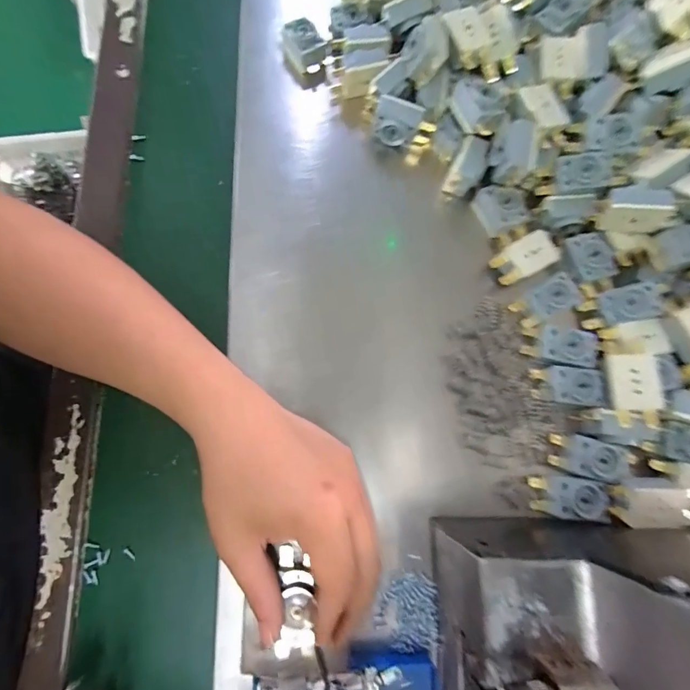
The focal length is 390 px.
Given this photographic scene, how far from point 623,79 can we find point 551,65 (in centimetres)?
5.4

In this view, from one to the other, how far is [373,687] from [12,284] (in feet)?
1.121

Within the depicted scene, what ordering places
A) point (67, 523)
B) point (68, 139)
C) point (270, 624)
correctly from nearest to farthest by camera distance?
point (270, 624)
point (67, 523)
point (68, 139)

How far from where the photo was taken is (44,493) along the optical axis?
0.270 m

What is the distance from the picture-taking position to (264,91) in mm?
348

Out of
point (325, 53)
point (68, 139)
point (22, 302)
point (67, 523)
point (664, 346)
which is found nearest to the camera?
point (22, 302)

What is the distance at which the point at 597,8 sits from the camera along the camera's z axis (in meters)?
0.345

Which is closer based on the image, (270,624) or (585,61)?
(270,624)

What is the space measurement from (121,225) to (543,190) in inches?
17.44

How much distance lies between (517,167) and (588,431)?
0.197 meters

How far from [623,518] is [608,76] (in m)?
0.326

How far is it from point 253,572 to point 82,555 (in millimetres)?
151

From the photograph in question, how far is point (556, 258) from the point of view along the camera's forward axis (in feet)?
1.003

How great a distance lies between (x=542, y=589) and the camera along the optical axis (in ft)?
0.648

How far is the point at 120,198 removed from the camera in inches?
16.60

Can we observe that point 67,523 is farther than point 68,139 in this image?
No

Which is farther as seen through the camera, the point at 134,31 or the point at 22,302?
the point at 134,31

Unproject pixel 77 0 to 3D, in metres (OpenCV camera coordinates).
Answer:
(-0.849, -1.084, 1.173)

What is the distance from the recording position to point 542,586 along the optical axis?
198 millimetres

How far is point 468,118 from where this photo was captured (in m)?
0.311

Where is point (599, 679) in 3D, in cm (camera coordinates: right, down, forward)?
(10.8, 14.4, 17.4)

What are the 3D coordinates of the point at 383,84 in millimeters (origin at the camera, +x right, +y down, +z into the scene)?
(29, -211, 319)

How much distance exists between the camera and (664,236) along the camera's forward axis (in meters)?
0.302
